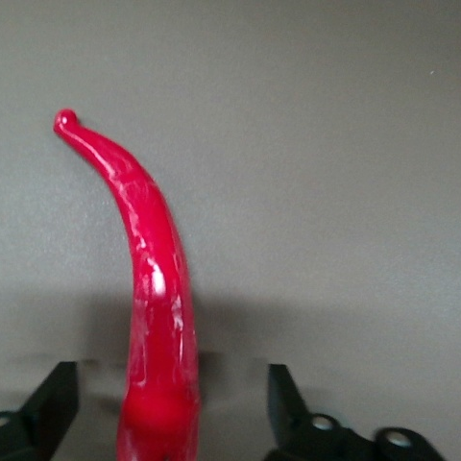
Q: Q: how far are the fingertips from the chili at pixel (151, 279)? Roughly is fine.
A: The gap is 5 centimeters.
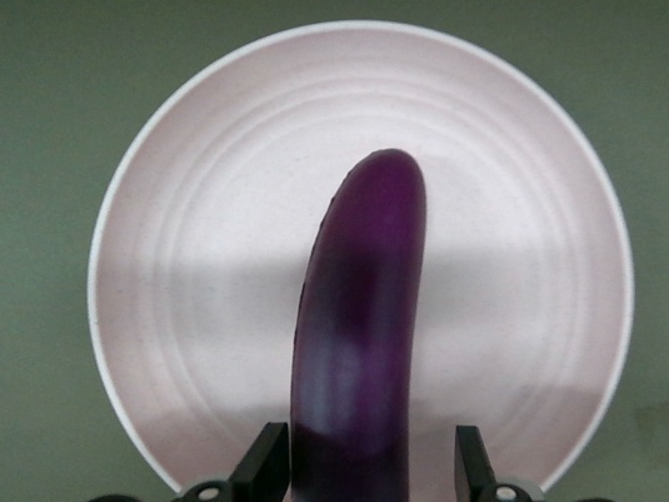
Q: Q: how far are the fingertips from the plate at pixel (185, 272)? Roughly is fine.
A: The gap is 10 centimeters.
